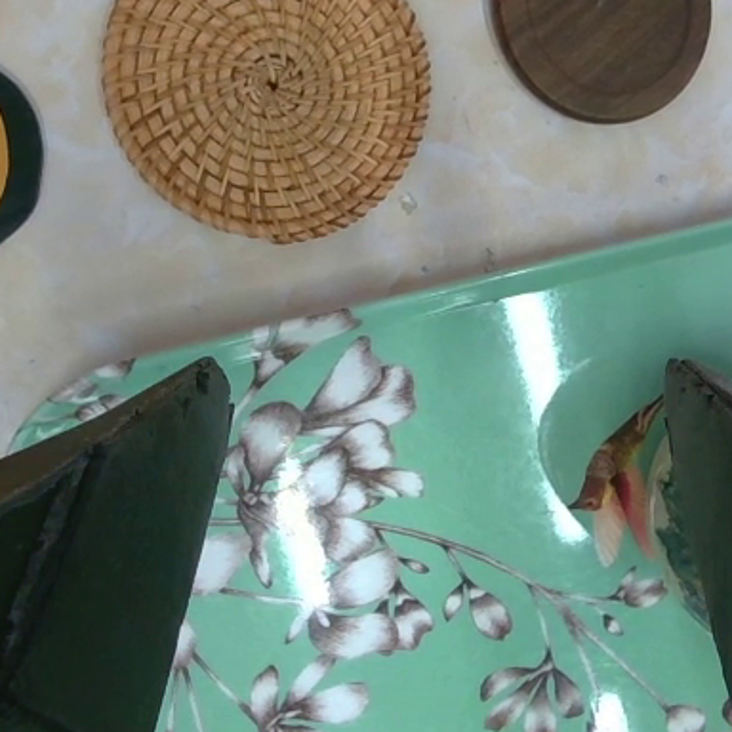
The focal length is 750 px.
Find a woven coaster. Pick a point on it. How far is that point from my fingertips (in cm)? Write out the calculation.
Where the fingertips would meet: pixel (447, 381), depth: about 14.9 cm
Woven coaster: pixel (265, 60), depth: about 24.7 cm
Ahead = object depth - fingertip depth = 24.7 - 14.9 = 9.8 cm
Right of the fingertips: about -6.0 cm
Down from the fingertips: about -9.4 cm
Distance = sqrt(ahead^2 + right^2 + down^2) = sqrt(9.8^2 + (-6.0)^2 + (-9.4)^2) = 14.8 cm
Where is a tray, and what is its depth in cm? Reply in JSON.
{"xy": [401, 584], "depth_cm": 27.1}
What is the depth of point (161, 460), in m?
0.115
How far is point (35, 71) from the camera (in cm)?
23.3
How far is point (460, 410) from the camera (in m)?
0.273
